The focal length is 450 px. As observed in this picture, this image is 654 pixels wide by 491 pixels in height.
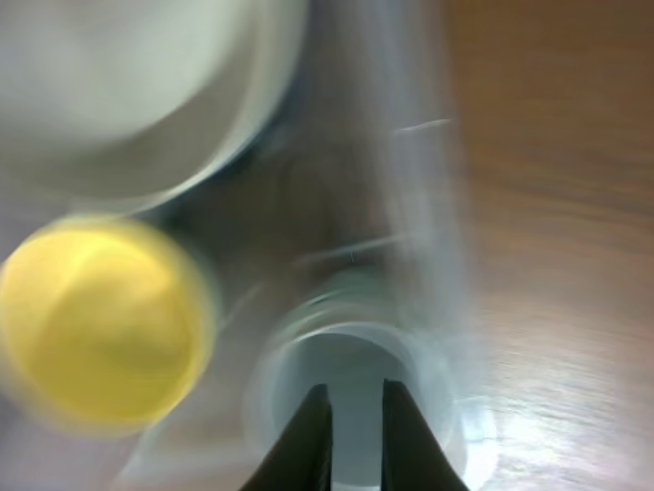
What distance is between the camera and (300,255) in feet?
1.00

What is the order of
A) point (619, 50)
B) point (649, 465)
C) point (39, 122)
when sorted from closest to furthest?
1. point (619, 50)
2. point (39, 122)
3. point (649, 465)

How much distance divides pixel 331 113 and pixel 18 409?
318mm

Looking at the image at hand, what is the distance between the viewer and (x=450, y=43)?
27.1 cm

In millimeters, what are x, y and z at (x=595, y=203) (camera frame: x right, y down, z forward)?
(177, -28, 284)

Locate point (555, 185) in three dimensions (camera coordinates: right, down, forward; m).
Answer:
(0.150, -0.039, 0.283)

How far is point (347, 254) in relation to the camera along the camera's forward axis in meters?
0.30

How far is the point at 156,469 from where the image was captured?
0.35 meters

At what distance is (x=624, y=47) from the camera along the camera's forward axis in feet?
0.87

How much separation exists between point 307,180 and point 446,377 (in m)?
0.17

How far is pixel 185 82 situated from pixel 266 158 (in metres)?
0.07

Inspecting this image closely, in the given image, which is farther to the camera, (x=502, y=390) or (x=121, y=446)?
(x=121, y=446)

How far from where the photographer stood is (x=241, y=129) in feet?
0.95

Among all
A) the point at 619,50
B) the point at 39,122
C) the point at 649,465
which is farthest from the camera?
the point at 649,465

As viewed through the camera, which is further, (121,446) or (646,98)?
(121,446)

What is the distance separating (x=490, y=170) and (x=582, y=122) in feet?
0.21

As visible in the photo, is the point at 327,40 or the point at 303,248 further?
the point at 303,248

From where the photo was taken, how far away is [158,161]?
0.29 meters

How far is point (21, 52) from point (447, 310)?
323 millimetres

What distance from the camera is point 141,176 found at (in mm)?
297

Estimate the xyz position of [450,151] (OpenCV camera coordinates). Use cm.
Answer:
(8.0, -6.1, 28.3)

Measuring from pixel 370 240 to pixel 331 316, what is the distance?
0.06m

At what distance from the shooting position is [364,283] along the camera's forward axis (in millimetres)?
305
